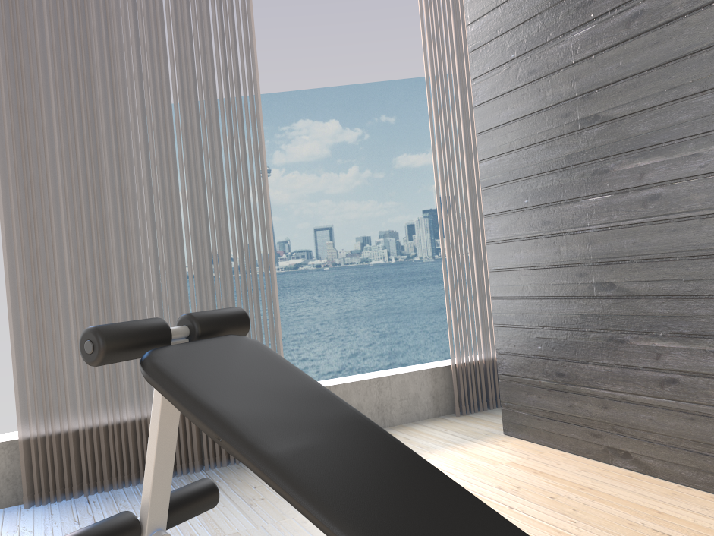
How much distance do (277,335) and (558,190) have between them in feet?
4.62

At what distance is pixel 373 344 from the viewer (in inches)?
1275

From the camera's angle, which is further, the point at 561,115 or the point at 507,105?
the point at 507,105

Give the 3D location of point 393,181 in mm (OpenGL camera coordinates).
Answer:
(1752, 4175, -32278)

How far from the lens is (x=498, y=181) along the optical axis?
2986mm

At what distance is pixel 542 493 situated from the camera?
7.52 feet

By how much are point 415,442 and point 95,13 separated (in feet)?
7.67

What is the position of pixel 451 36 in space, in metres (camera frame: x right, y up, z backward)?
(0.51, 1.25, -3.62)

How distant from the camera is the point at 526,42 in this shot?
108 inches

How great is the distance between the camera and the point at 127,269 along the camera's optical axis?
287cm

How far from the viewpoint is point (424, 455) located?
9.43 ft

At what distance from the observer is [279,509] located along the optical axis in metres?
2.38

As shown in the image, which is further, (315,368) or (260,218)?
(315,368)

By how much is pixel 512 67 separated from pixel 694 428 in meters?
1.59

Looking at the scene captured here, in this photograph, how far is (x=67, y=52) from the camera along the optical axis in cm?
279

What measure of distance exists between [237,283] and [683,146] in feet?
6.20

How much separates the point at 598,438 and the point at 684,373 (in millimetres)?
499

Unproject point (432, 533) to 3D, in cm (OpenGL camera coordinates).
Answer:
(13, -46, -116)

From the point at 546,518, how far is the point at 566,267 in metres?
0.99

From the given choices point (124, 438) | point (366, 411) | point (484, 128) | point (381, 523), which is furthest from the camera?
point (366, 411)

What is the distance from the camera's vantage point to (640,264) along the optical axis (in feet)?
7.61

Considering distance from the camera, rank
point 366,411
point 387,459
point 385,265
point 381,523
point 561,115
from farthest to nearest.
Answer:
point 385,265 > point 366,411 > point 561,115 > point 387,459 > point 381,523
